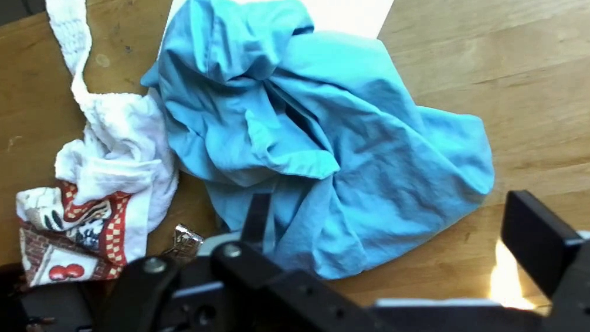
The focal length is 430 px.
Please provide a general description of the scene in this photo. A crumpled blue cloth lies on a wooden surface, partly covering a white sheet-like item, with a white towel bearing a printed pattern to its left. A small, shiny, crinkled item rests near the towel. Dark parts of the gripper are visible along the bottom and right of the view, and a bright patch of light falls on the wood.
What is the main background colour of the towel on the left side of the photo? The towel is mainly white.
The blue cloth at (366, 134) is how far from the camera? 16.7 inches
